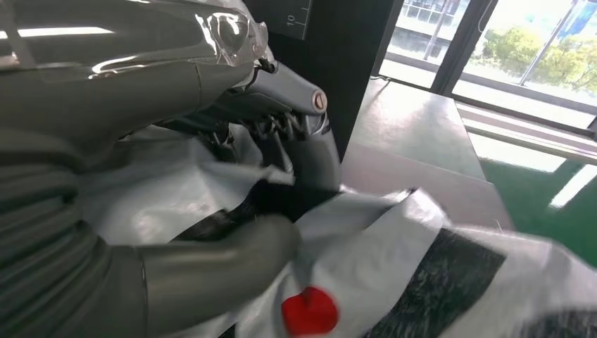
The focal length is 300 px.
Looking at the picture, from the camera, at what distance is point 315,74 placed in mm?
244

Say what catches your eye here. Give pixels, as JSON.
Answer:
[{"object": "package", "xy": [395, 260]}]
